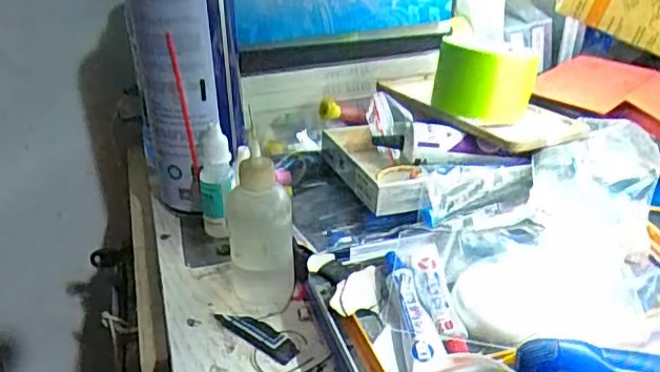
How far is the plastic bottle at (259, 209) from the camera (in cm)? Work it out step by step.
Opposite edges: (250, 107), (256, 315)
True span ≈ 11.6 cm
Apparent span = √((256 - 250)² + (315 - 107)²) = 208 px
Focal length ≈ 620 px
Distance from the camera = focal length × true span / apparent span = 620 × 11.6 / 208 = 34.6 cm
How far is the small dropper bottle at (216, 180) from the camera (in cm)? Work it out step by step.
Opposite edges: (218, 123), (210, 236)
True span ≈ 7.4 cm
Apparent span = √((218 - 210)² + (236 - 123)²) = 113 px
Distance from the camera = focal length × true span / apparent span = 620 × 7.4 / 113 = 40.6 cm
